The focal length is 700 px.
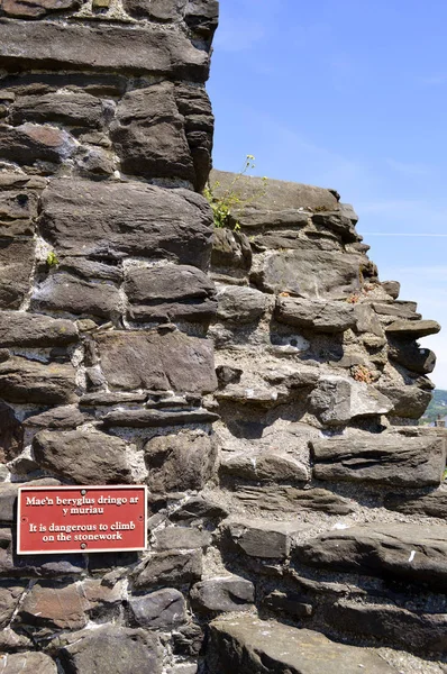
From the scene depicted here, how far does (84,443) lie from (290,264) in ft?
5.03

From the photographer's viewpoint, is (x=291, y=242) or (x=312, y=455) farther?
(x=291, y=242)

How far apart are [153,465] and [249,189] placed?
1823 mm

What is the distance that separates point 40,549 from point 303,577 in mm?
893

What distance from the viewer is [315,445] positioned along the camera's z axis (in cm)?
271

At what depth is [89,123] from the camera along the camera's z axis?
2.56m

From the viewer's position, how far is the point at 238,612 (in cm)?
245

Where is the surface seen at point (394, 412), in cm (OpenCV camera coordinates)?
(82, 36, 332)

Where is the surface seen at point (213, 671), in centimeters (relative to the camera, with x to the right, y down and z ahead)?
(-3, 112, 234)

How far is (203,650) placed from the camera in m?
2.38

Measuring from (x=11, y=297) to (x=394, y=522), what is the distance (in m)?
1.58

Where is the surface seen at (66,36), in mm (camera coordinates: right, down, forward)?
(-577, -1106, 2562)

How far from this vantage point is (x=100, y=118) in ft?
8.45

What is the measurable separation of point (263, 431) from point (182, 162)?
1.13 meters

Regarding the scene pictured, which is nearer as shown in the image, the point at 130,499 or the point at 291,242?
the point at 130,499

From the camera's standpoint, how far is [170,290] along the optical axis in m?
2.51

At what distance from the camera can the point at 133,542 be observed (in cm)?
231

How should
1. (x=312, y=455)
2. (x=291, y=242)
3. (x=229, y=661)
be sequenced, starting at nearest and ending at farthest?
(x=229, y=661)
(x=312, y=455)
(x=291, y=242)

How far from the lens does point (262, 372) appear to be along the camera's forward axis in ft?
9.68

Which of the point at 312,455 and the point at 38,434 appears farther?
the point at 312,455

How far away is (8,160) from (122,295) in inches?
25.4

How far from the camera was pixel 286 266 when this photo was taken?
3.41 metres

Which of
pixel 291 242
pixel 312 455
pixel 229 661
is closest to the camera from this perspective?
pixel 229 661
